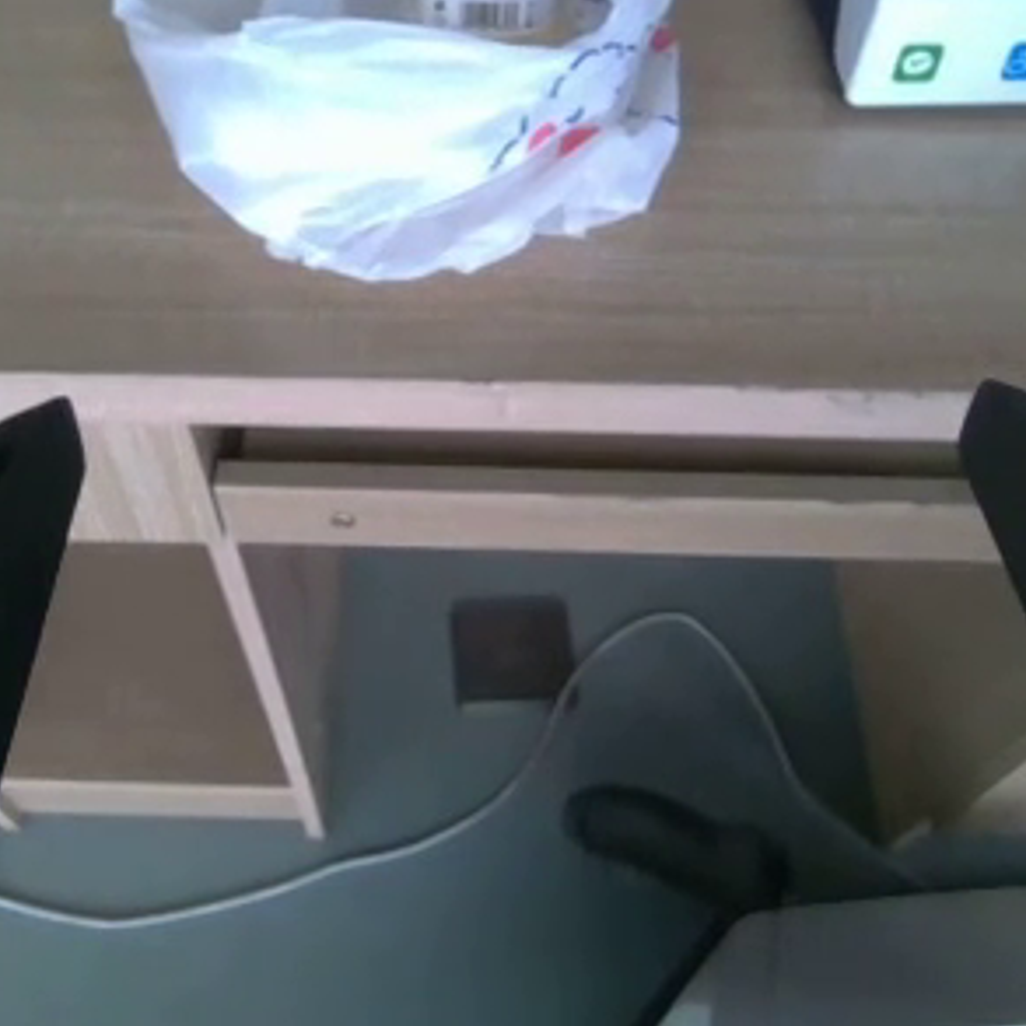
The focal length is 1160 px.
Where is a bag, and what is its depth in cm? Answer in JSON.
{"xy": [404, 145], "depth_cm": 38.9}
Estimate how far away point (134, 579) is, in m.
1.032
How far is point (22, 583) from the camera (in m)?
0.117
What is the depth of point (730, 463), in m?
0.513
